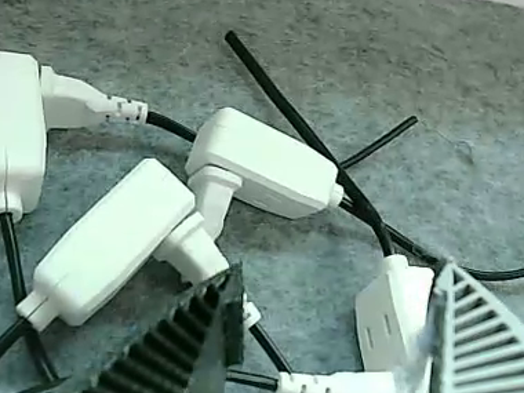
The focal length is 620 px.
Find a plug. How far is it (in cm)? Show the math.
Position in the image: (111, 240)
Edge pixels: (31, 321), (176, 177)
Apparent span = sqrt((176 - 31)^2 + (321 - 177)^2) = 204 px
True span ≈ 6.5 cm
Distance = focal length * true span / apparent span = 620 * 6.5 / 204 = 19.8 cm
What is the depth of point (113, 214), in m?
0.201
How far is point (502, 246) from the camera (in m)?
0.287
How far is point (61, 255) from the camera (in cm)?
18.9
